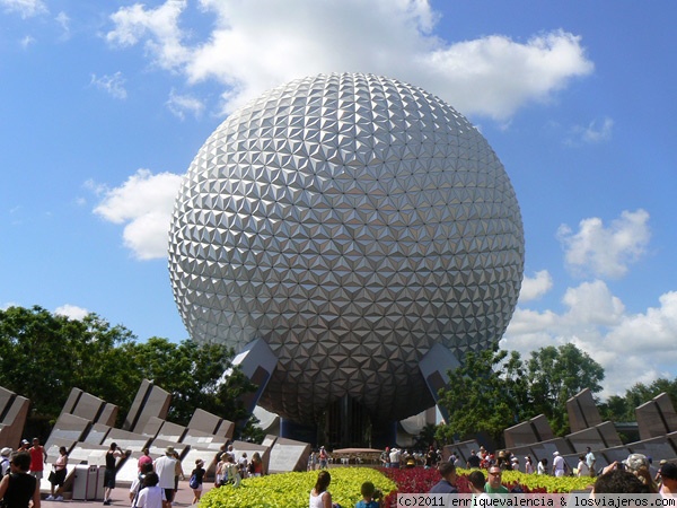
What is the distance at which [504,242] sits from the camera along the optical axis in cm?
3281

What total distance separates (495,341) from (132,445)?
18455 millimetres

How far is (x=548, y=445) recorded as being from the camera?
21.8 m

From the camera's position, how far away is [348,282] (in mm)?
29984

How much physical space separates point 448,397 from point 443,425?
2071mm

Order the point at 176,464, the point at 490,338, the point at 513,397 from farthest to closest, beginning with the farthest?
the point at 490,338, the point at 513,397, the point at 176,464

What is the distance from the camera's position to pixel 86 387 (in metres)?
29.7

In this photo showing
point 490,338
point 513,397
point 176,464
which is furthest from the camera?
point 490,338

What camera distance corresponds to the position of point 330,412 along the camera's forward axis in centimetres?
3428

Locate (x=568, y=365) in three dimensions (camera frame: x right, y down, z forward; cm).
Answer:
(1186, 574, 3581)

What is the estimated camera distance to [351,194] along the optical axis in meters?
30.0

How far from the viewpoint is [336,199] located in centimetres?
2983

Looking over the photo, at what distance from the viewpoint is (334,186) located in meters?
29.9

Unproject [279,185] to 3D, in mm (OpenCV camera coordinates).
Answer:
(-2565, -2956, 30031)

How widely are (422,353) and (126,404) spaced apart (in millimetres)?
13599

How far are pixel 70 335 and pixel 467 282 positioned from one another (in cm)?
1787

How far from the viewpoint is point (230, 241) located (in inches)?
1194

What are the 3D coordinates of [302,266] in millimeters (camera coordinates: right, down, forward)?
(-1530, 559, 29859)

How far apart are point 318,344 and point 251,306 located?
3.48 meters

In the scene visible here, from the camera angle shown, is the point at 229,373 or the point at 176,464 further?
the point at 229,373

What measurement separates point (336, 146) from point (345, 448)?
13682 millimetres

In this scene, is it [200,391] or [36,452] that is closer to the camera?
[36,452]

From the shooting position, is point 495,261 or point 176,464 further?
point 495,261
